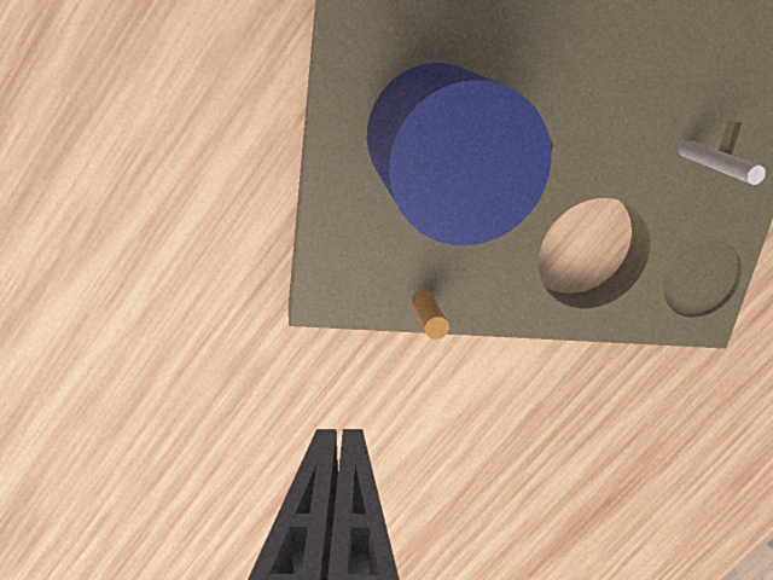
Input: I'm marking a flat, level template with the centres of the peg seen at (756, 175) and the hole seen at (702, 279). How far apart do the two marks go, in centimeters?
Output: 5.9 centimetres
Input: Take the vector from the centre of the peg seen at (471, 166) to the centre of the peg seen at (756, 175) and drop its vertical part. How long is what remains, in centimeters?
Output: 9.9 centimetres
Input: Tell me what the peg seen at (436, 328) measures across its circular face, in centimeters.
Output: 0.9 centimetres
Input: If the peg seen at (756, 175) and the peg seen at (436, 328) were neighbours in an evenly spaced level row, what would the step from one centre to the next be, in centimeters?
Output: 11.7 centimetres
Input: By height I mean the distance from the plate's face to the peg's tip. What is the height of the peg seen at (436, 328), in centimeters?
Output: 2.5 centimetres
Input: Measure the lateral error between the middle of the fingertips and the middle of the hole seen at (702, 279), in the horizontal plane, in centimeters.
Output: 16.6 centimetres
